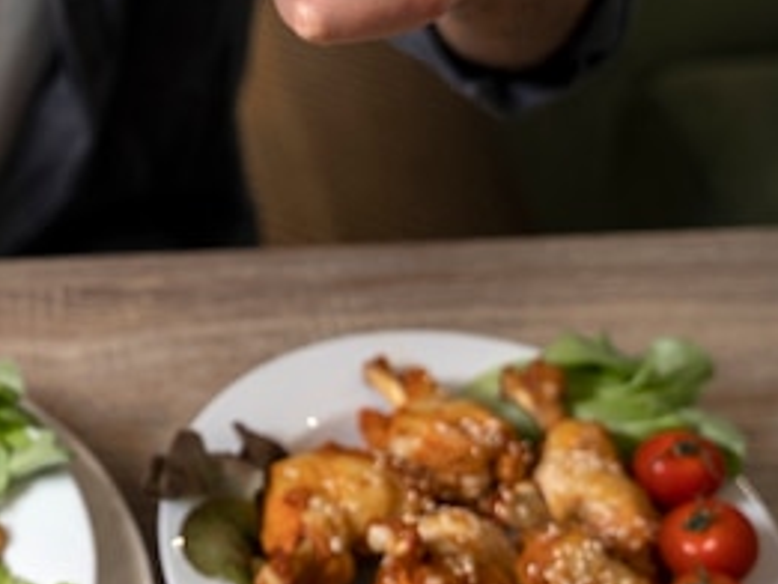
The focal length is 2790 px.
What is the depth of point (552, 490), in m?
0.964
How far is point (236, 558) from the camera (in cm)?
93.7
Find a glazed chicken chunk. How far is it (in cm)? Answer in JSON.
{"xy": [582, 469], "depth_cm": 96.1}
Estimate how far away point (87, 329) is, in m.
1.060
